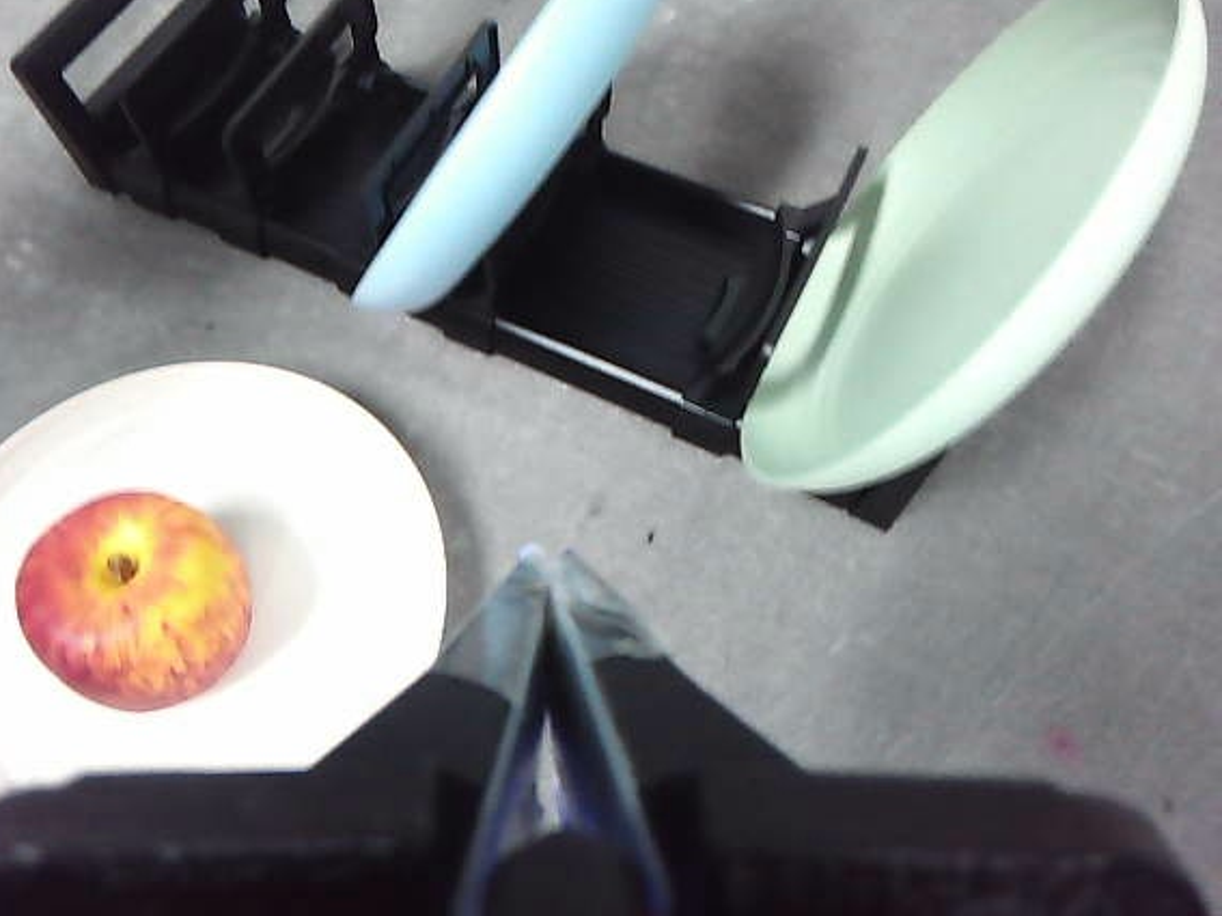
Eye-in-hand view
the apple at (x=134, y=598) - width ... 7.4 centimetres
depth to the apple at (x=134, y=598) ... 30.5 centimetres
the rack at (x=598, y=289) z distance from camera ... 43.0 centimetres
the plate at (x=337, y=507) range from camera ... 38.0 centimetres
